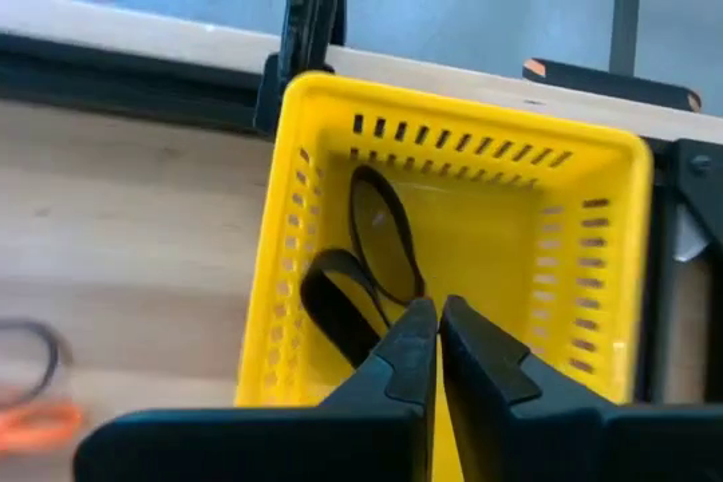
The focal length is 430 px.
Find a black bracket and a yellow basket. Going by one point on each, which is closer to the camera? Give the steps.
Black bracket: at (293, 62), depth ≈ 15.1 cm
Yellow basket: at (522, 185), depth ≈ 18.1 cm
Compare the depths: 15.1 < 18.1
Closer: black bracket
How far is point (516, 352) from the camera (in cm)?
7.3
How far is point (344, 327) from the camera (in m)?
0.16
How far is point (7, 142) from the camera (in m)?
0.16
